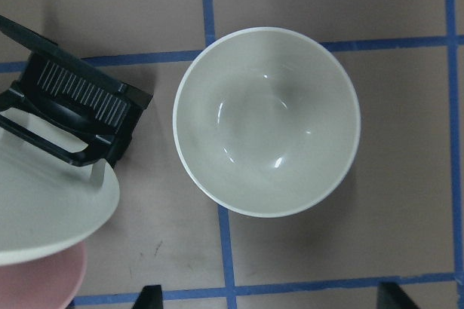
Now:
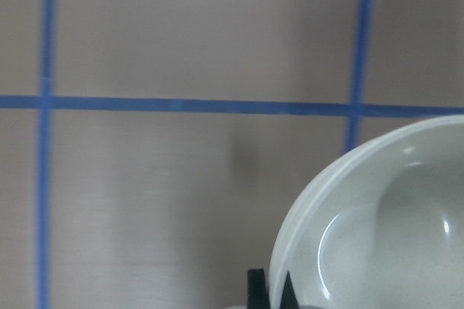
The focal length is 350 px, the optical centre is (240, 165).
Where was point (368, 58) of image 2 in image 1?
out of view
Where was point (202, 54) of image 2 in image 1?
out of view
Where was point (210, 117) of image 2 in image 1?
out of view
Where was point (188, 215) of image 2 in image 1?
out of view
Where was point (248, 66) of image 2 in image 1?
out of view
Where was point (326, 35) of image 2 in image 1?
out of view
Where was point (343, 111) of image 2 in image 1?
out of view
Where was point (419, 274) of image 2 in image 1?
out of view
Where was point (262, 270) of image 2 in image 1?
on the gripper
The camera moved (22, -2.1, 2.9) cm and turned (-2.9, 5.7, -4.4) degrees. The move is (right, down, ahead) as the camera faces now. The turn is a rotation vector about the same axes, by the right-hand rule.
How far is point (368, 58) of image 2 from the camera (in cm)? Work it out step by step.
In image 1: out of view, so can't triangulate
Depth by eye ≈ 28.2 cm
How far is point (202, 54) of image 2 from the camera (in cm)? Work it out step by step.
In image 1: out of view, so can't triangulate
Depth by eye ≈ 27.3 cm
